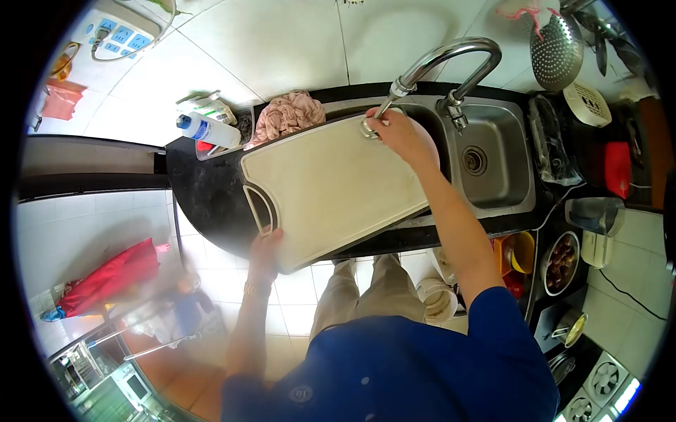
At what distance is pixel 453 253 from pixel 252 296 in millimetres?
408

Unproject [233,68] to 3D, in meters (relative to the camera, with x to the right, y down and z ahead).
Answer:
(-0.260, -0.334, 0.345)

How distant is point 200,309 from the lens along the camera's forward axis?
140.4 cm

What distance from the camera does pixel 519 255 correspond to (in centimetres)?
84.3

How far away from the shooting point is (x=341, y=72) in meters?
0.45

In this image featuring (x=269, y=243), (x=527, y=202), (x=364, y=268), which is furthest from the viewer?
(x=364, y=268)

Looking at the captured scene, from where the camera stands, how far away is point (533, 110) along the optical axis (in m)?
0.45

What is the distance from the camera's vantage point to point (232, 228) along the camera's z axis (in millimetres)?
605

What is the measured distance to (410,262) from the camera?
4.832ft

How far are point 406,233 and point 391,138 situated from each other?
0.881 feet

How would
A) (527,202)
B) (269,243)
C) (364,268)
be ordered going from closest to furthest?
1. (269,243)
2. (527,202)
3. (364,268)

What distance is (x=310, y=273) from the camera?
4.758 ft

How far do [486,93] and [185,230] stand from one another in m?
2.16

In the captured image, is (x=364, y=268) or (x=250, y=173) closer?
(x=250, y=173)

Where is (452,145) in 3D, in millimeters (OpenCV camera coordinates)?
(287, -206, 535)

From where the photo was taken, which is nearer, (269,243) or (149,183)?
(269,243)

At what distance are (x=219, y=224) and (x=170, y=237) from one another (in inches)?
58.60

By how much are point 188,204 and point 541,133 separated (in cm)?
122.3

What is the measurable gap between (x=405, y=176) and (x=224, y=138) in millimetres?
499

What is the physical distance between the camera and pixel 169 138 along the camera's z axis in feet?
1.88

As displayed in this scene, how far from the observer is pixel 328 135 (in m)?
0.47

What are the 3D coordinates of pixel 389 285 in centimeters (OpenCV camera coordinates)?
(12.7, 21.7, 66.7)
